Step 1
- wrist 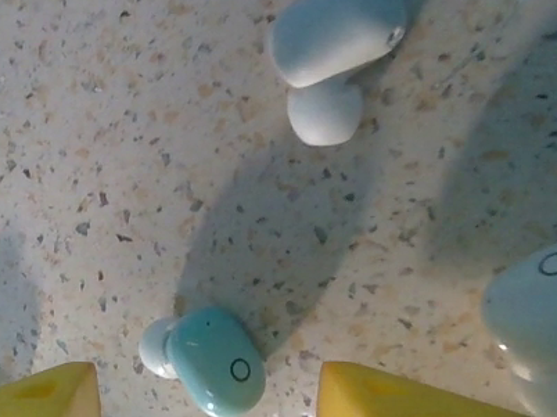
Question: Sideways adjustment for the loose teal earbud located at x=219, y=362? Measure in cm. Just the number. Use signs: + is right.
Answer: 0.2

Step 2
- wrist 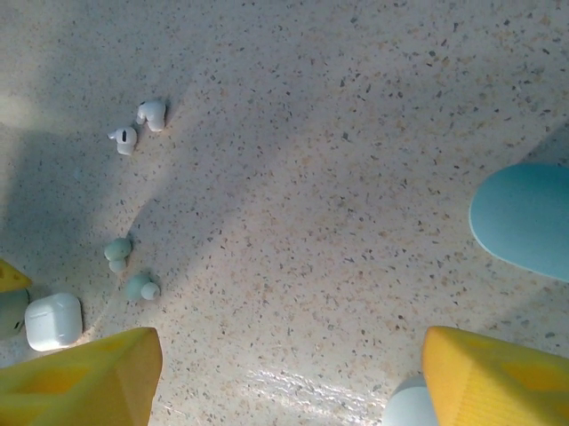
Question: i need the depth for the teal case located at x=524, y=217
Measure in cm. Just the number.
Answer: 13.0

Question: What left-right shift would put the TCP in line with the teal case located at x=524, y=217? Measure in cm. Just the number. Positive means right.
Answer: 8.9

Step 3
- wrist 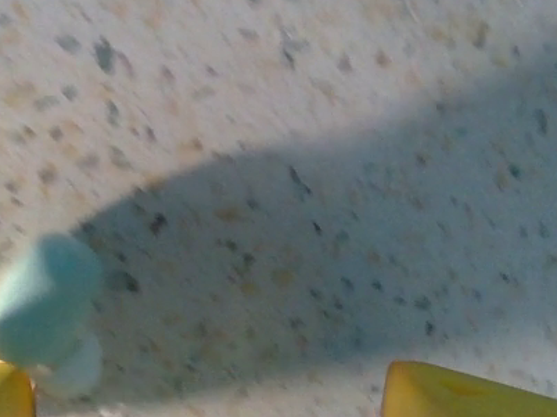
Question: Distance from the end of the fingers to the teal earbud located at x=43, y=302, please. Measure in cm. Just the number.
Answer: 3.2

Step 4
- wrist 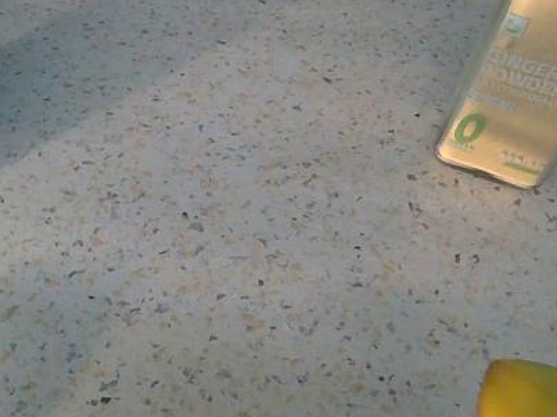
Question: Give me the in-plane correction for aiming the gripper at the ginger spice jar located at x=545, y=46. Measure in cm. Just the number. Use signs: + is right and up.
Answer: (10.8, 3.7)

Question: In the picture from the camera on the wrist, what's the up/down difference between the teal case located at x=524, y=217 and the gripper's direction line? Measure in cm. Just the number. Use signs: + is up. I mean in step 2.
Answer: 1.4

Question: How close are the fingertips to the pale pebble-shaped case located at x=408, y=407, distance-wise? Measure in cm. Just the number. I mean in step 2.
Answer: 8.5

